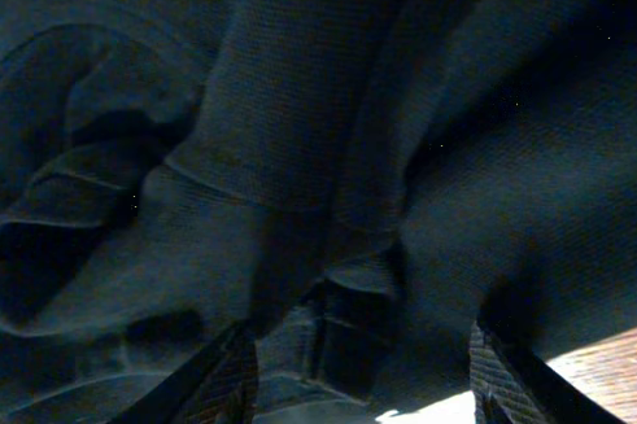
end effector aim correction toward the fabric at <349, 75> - 0 cm to the left / 6 cm up
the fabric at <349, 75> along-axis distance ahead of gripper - 1 cm
